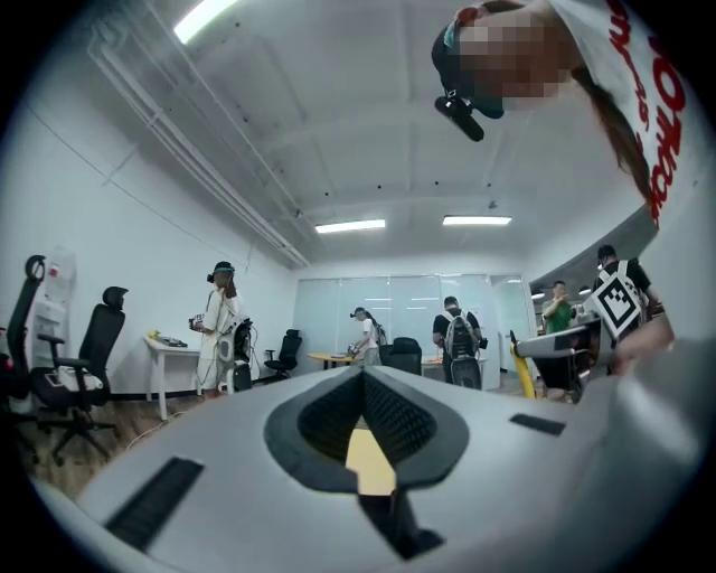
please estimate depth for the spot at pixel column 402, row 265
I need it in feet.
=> 11.6 ft
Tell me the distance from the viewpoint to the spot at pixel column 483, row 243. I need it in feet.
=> 10.9 ft
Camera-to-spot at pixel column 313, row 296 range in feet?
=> 12.1 ft
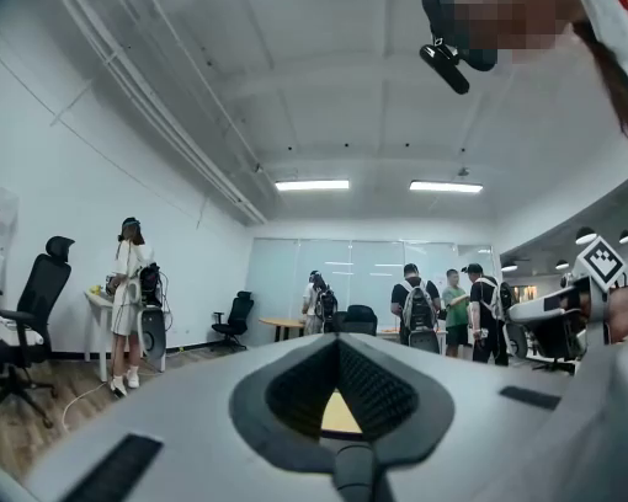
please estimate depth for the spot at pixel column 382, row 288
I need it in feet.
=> 10.5 ft
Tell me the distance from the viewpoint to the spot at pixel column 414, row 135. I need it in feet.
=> 8.1 ft
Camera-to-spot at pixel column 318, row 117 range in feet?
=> 8.2 ft
